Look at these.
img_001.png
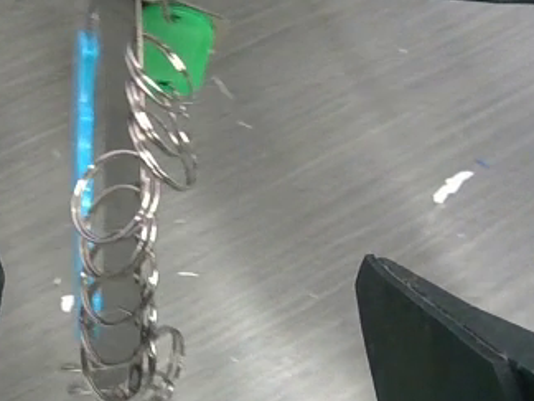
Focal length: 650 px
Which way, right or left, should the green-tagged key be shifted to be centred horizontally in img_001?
Right
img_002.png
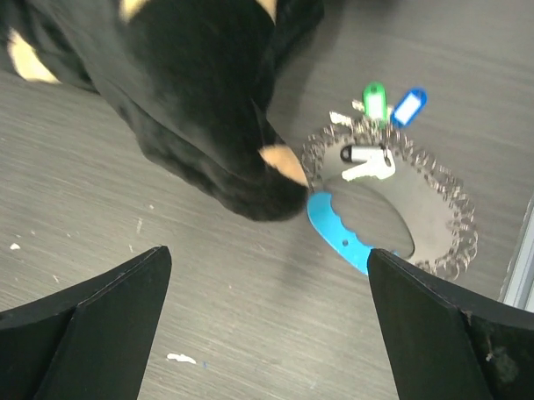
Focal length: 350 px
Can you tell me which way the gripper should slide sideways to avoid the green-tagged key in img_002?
Left
